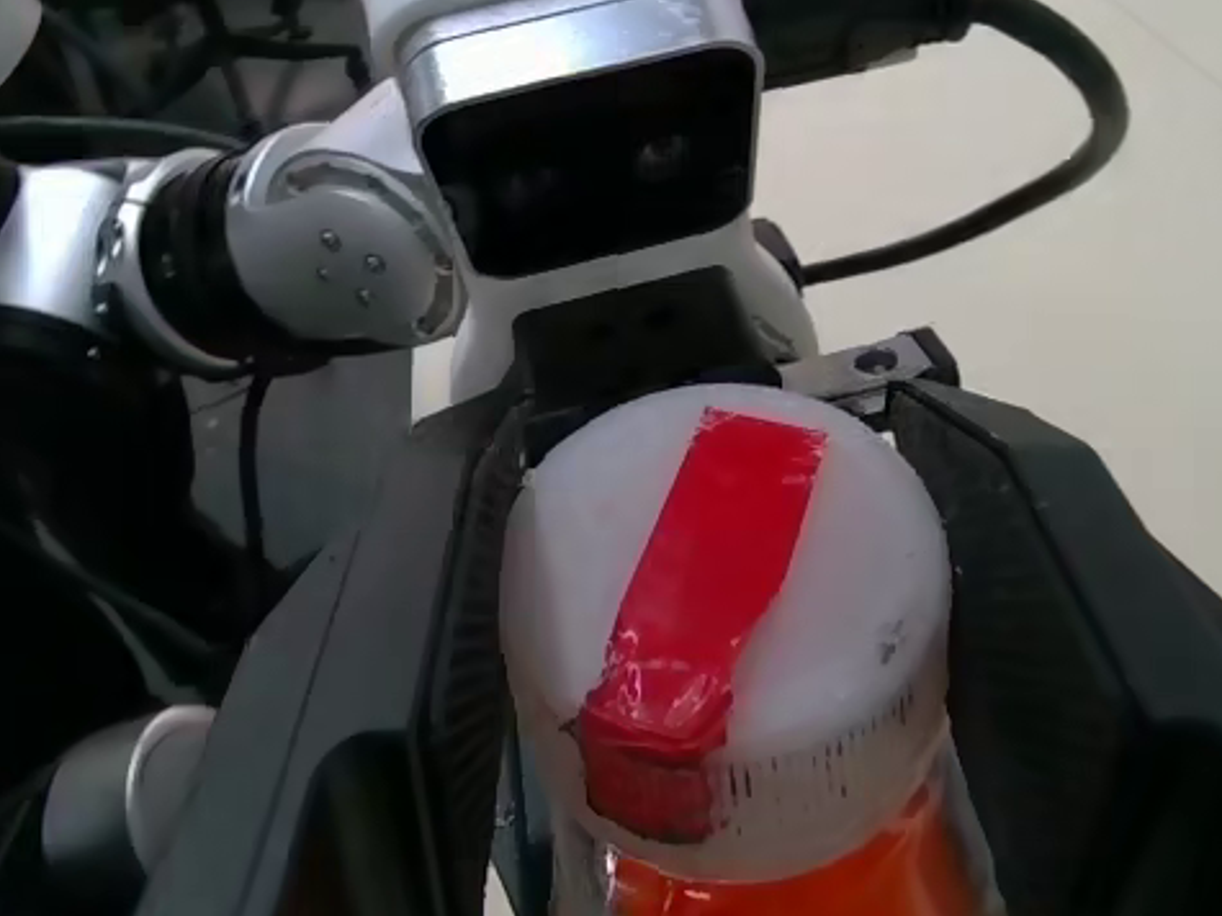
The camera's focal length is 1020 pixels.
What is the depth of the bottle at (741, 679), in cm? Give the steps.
Physical size: about 3.4 cm
Endpoints: (518, 716), (944, 647)
Apparent size = sqrt((944 - 518)^2 + (716 - 647)^2) = 432 px
Distance from the camera = focal length * physical size / apparent size = 1020 * 3.4 / 432 = 8.0 cm
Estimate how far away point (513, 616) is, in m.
0.081
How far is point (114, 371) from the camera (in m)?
0.302
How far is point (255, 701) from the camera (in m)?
0.062
